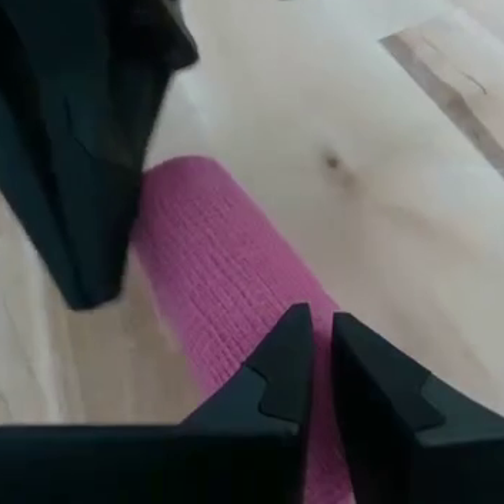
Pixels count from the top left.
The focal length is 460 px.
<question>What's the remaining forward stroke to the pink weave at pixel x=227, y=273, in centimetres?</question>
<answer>1.6</answer>
